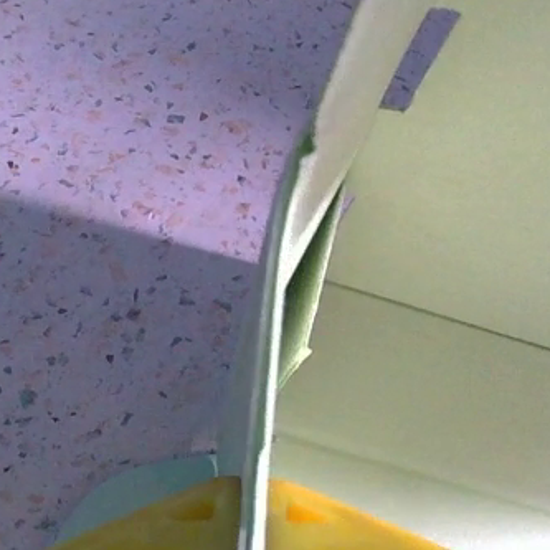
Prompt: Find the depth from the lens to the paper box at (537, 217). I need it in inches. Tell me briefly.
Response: The camera is 5.0 in from the paper box at (537, 217).

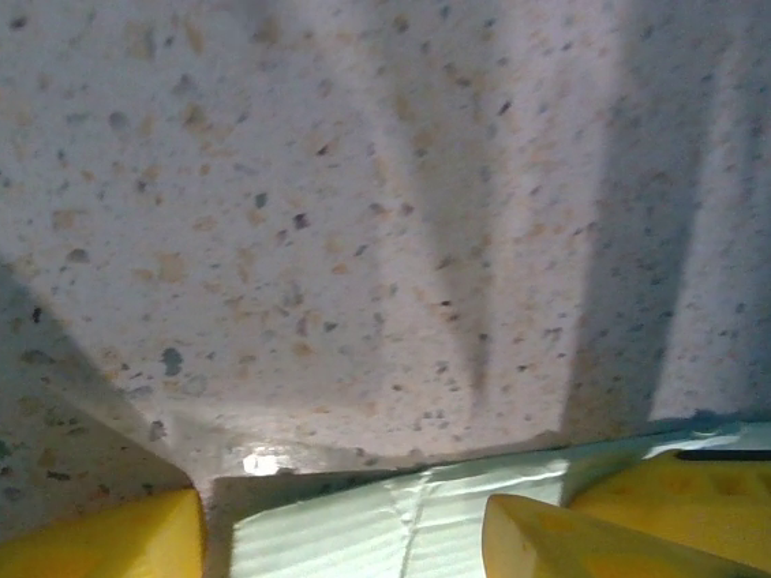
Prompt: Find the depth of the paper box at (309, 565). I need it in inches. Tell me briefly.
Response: The camera is 4.3 in from the paper box at (309, 565).

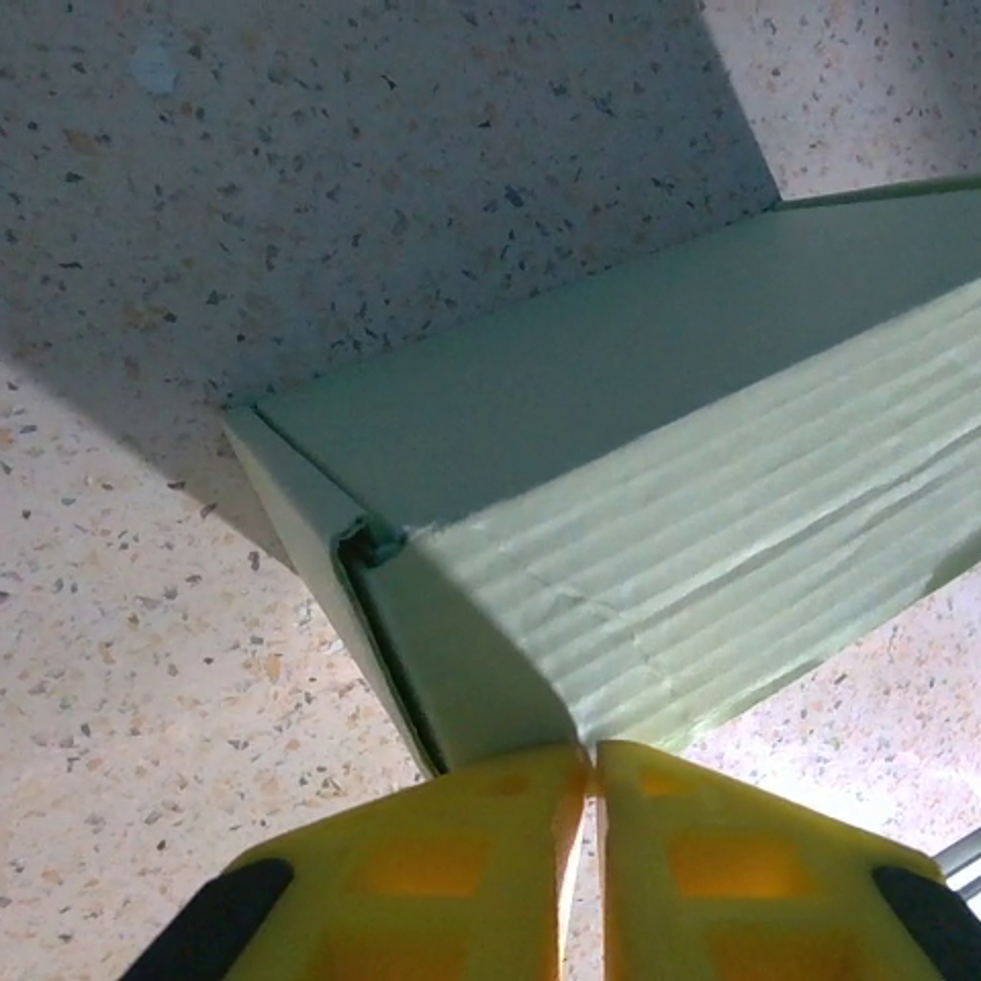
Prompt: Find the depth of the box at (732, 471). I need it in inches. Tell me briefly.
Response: The camera is 3.6 in from the box at (732, 471).

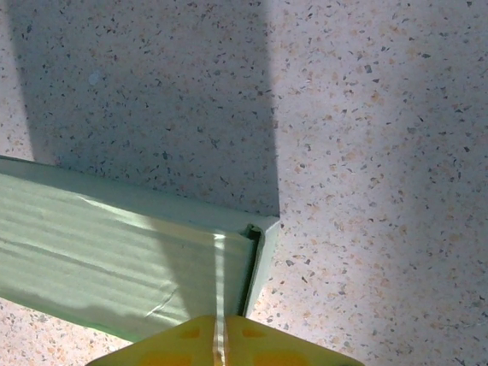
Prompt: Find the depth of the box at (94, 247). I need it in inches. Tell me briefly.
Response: The camera is 3.7 in from the box at (94, 247).

